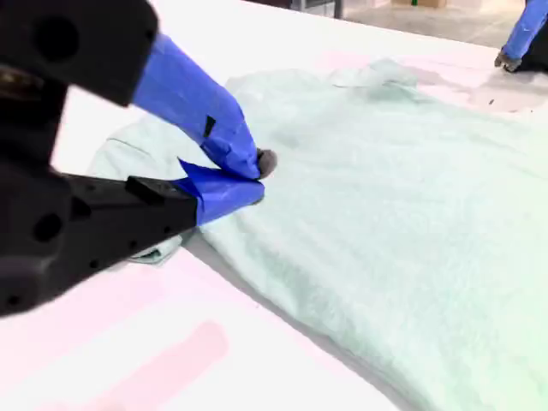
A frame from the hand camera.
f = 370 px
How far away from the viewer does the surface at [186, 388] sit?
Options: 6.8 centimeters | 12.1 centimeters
12.1 centimeters
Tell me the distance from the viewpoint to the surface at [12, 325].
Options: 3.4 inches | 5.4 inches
5.4 inches
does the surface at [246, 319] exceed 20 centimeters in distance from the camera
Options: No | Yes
No
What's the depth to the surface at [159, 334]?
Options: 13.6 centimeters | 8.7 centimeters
13.6 centimeters
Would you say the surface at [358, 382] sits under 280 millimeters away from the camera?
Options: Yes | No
Yes
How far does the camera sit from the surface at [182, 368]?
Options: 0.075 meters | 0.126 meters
0.126 meters
